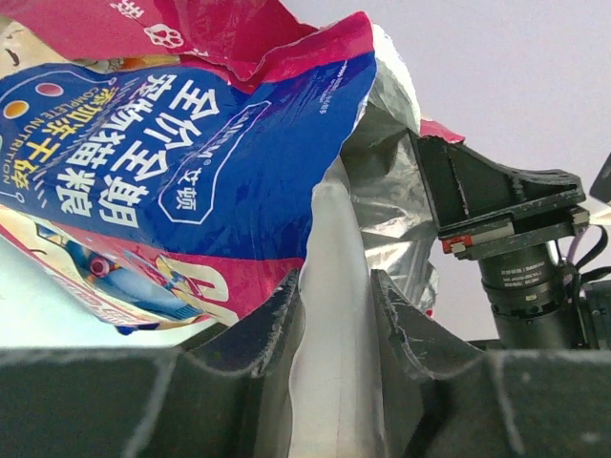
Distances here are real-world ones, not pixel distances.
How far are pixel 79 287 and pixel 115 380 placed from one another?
1.004ft

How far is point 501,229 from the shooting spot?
0.266m

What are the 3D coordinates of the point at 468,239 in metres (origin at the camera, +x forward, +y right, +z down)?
(0.275, 0.113, 0.008)

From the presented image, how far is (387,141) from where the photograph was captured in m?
0.293

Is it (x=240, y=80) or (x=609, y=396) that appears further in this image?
(x=240, y=80)

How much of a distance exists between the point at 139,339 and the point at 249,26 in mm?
337

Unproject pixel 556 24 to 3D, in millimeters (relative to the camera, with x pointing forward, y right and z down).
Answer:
(684, 445, -364)

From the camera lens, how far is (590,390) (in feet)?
0.099

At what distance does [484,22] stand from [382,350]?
805mm

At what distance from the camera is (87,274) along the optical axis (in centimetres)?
29.2

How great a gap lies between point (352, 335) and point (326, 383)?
16mm

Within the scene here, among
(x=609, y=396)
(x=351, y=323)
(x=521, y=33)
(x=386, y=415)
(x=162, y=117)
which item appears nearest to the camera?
(x=609, y=396)

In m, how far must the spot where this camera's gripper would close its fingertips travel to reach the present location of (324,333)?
0.033

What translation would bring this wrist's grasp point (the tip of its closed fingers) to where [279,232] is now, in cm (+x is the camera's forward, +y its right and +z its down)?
(0.9, -2.3, -1.8)

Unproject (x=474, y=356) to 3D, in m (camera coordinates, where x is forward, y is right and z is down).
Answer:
(0.073, 0.031, 0.024)

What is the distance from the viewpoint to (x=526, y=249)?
270 millimetres

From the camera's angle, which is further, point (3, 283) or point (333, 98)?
point (3, 283)

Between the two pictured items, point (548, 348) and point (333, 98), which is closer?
point (333, 98)

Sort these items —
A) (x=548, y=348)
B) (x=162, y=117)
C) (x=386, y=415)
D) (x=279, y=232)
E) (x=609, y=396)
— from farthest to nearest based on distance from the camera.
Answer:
1. (x=548, y=348)
2. (x=162, y=117)
3. (x=279, y=232)
4. (x=386, y=415)
5. (x=609, y=396)

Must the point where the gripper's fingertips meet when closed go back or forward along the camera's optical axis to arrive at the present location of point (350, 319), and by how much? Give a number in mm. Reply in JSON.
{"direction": "back", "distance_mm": 28}

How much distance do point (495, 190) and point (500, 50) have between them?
0.577 meters

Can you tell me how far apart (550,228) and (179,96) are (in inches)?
9.31

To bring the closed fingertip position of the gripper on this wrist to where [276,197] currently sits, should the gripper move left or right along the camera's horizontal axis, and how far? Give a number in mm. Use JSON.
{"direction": "left", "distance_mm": 24}

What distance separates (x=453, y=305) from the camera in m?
0.757

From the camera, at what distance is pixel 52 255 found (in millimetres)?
280

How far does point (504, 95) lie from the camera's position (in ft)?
2.357

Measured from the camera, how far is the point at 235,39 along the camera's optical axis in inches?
9.29
